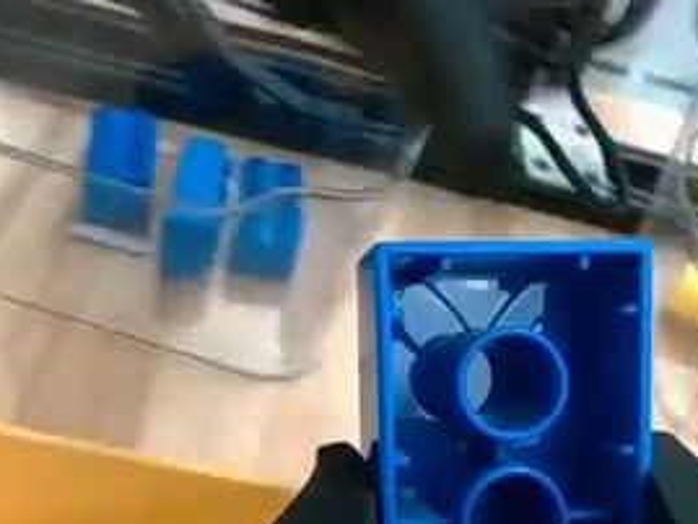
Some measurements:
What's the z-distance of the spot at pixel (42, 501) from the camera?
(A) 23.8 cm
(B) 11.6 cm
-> (A) 23.8 cm
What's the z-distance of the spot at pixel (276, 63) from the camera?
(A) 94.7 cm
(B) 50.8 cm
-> (B) 50.8 cm
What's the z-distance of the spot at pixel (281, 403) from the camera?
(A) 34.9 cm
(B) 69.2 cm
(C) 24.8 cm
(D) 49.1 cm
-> (A) 34.9 cm
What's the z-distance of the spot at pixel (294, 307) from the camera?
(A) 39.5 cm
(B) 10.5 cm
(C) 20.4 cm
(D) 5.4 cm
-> (A) 39.5 cm
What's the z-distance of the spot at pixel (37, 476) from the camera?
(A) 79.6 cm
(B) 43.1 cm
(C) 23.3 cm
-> (C) 23.3 cm
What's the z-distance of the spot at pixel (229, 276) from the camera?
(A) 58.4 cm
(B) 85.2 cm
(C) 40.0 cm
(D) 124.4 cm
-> (C) 40.0 cm
